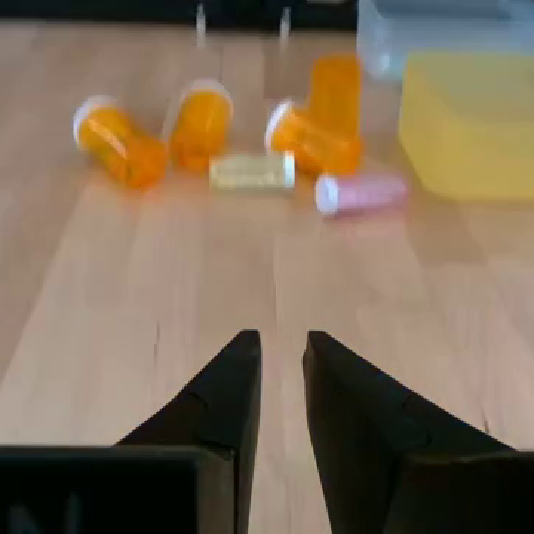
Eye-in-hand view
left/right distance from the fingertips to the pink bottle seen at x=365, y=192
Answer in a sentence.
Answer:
The lateral shift required before the jaws line up with the pink bottle seen at x=365, y=192 is 7.8 cm to the right.
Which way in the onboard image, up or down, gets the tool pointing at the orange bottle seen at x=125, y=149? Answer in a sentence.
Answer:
In my own camera frame, to point at the orange bottle seen at x=125, y=149 I have to go up.
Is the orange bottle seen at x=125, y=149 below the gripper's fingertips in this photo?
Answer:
No.
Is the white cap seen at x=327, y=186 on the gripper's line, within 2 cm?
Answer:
No
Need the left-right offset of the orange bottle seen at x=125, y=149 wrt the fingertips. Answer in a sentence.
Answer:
The side-to-side move that centers the gripper on the orange bottle seen at x=125, y=149 is 9.5 cm to the left.
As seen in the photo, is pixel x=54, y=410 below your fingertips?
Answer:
Yes.
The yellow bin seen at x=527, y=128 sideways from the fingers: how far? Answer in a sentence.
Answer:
The off-center distance of the yellow bin seen at x=527, y=128 from the gripper centerline is 18.1 cm to the right.
